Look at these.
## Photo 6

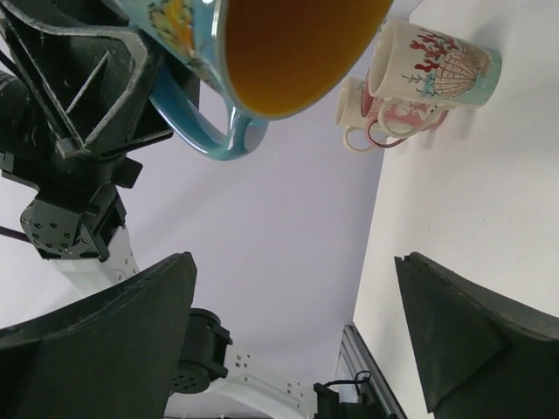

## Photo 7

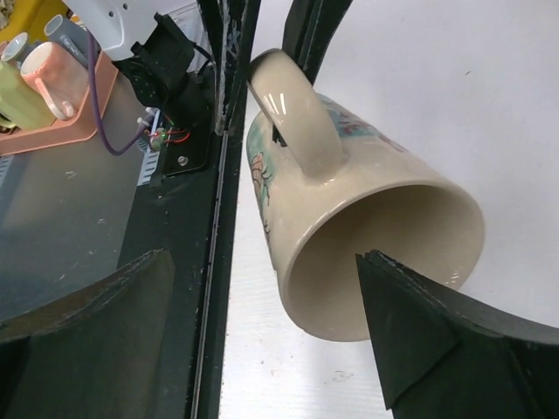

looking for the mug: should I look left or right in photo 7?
Left.

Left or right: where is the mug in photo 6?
Right.

